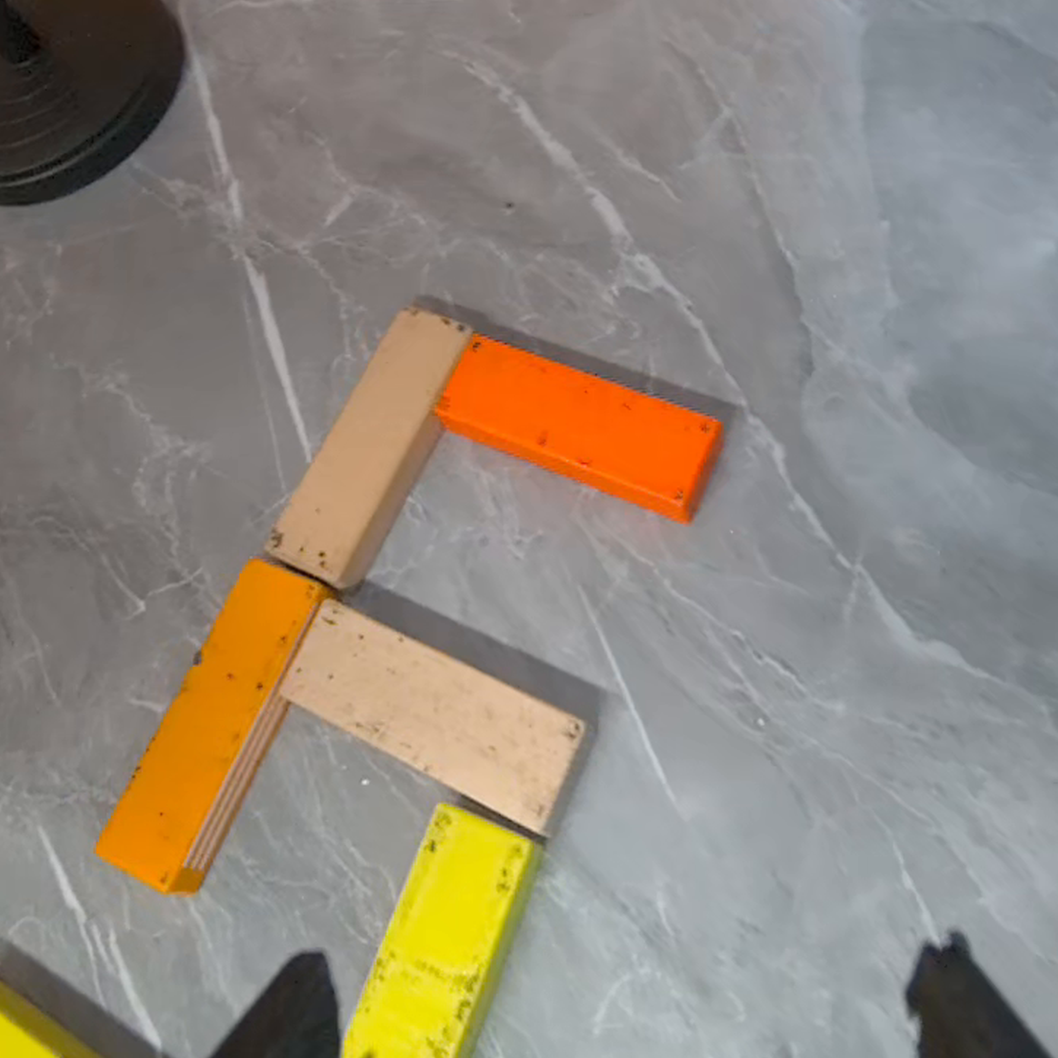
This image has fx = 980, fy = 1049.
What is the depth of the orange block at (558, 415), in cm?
32.2
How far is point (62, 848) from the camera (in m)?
0.29
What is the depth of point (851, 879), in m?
0.25
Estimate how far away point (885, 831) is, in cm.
25.5
